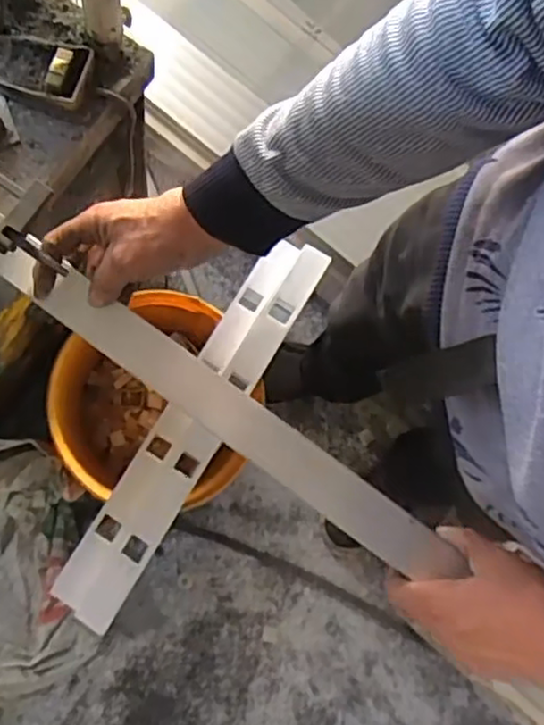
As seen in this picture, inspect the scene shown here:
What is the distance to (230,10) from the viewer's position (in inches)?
48.52

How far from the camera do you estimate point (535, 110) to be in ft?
1.25

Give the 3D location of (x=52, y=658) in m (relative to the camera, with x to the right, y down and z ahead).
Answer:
(-0.299, 0.385, 0.937)

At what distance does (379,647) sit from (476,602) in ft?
2.67

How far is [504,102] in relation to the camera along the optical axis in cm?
37.7

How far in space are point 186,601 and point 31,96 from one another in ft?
3.03

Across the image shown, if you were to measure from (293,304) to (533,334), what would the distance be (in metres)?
0.56

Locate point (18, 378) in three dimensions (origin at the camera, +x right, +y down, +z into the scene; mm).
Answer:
(-438, 23, 1126)

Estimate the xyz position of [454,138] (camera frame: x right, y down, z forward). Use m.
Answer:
(0.106, -0.135, 0.405)

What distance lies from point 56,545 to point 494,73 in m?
0.84

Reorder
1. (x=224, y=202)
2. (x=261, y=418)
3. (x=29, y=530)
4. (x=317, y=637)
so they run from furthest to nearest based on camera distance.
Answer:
(x=317, y=637) → (x=29, y=530) → (x=261, y=418) → (x=224, y=202)

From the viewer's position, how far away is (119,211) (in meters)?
0.48

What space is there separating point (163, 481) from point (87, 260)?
0.38 meters

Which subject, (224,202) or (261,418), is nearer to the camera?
(224,202)

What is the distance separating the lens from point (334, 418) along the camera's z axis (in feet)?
4.16

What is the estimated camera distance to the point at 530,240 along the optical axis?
371 mm

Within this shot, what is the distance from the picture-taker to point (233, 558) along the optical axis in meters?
1.24

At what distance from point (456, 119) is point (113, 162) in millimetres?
480

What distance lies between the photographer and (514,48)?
13.69 inches

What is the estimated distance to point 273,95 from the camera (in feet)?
4.11

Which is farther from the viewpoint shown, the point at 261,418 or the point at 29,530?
the point at 29,530

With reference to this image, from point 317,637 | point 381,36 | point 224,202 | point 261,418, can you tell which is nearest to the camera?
point 381,36
